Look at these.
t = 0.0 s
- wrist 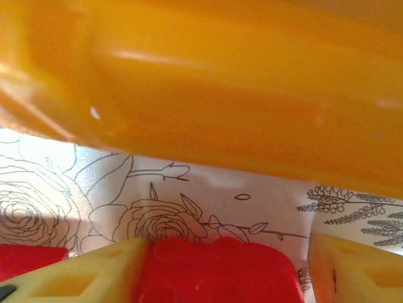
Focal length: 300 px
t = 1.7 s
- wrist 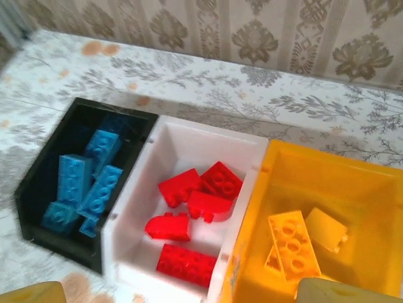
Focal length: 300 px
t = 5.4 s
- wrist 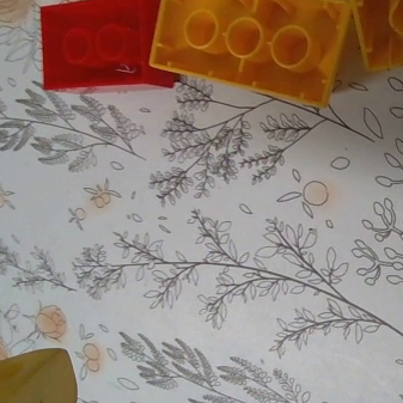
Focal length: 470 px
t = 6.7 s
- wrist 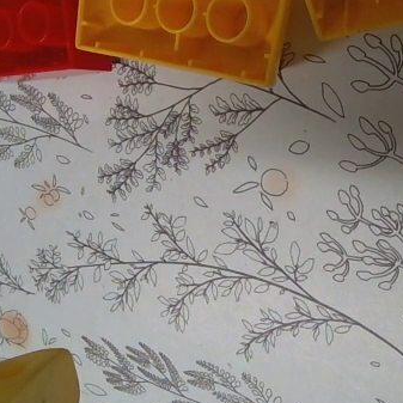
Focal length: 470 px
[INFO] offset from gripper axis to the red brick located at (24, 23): 7.2 cm to the left and 5.7 cm up
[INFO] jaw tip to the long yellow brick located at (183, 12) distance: 9.5 cm
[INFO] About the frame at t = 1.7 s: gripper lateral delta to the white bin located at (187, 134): 1.2 cm to the right
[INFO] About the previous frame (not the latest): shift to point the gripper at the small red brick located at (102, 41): 5.4 cm to the left and 4.9 cm up
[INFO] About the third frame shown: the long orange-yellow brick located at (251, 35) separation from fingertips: 10.4 cm
